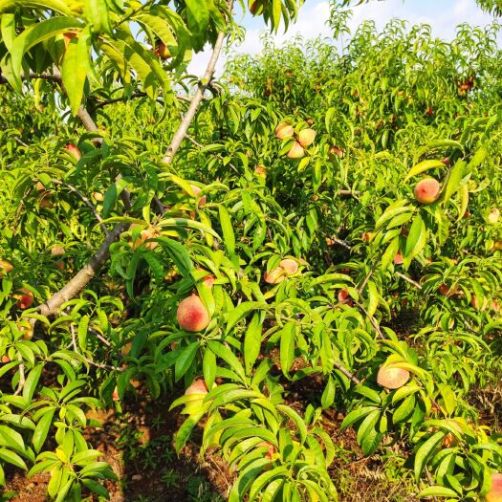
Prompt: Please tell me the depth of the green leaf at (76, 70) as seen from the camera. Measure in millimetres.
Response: About 898 mm from the camera.

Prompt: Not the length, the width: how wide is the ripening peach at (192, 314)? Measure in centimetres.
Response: About 6.5 cm, judging by the image.

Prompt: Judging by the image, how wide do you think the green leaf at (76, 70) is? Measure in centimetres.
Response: It's about 3.4 cm across.

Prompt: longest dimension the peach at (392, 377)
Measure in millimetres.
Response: About 63 mm.

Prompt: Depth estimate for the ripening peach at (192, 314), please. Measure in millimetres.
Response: Estimated at 1246 mm.

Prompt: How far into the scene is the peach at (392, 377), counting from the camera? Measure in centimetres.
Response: 136.6 cm from the camera.

